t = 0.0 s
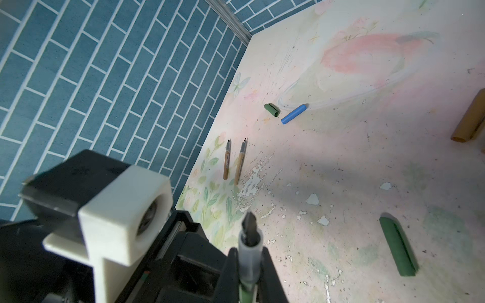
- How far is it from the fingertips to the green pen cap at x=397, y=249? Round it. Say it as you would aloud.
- twenty centimetres
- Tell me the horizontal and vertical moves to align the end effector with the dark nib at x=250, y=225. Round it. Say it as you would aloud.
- zero centimetres to the right, three centimetres up
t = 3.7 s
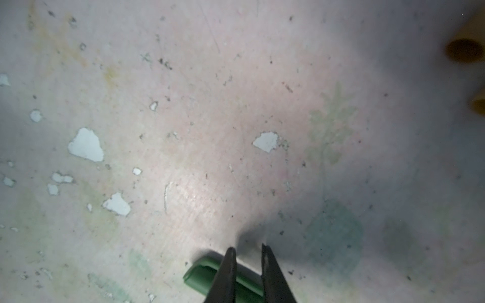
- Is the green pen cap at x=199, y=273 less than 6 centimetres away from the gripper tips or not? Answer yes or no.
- yes
